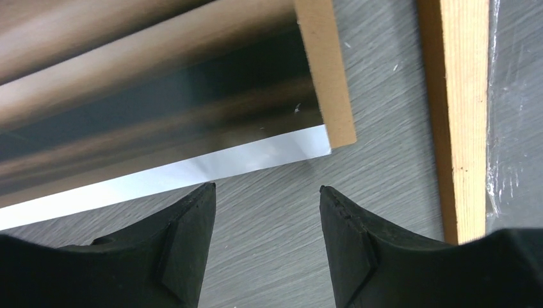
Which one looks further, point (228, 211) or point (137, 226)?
point (228, 211)

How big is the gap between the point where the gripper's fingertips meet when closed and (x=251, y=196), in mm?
26

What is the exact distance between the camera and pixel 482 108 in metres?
0.111

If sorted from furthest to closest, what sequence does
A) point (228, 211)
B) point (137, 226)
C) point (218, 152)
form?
point (228, 211) → point (218, 152) → point (137, 226)

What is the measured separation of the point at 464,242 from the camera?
0.168m

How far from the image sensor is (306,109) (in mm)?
129

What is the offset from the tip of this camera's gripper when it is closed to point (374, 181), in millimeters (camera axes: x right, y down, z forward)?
(63, -3, 13)

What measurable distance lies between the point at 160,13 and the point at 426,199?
0.574 ft

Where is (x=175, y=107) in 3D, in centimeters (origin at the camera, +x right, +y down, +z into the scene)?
(-4.6, -2.3, 13.2)

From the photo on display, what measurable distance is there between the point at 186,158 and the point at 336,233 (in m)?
0.087

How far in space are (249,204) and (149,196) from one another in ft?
0.209

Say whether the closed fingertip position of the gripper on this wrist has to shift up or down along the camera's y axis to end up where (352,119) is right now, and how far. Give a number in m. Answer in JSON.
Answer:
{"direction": "up", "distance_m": 0.036}

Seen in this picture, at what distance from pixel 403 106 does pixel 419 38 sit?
31mm

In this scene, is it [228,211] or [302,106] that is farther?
[228,211]

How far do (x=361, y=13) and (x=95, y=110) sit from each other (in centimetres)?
12.9

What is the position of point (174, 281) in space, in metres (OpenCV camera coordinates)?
(-0.030, 0.039, 0.086)

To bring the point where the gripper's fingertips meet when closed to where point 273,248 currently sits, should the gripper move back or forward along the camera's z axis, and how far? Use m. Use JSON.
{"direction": "forward", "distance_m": 0.054}

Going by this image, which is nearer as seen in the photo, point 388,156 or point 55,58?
point 55,58

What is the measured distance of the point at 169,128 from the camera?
139 millimetres

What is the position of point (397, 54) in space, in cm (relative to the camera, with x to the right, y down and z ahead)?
(5.5, -4.4, 11.9)

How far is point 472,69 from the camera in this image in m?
0.101

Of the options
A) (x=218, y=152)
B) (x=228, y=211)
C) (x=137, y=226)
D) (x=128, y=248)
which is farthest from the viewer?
(x=228, y=211)

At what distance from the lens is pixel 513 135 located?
142 millimetres

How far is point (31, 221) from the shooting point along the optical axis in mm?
186

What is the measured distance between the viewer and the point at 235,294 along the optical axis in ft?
0.801

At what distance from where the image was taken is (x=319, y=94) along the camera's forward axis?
126 mm

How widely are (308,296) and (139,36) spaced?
0.234 meters
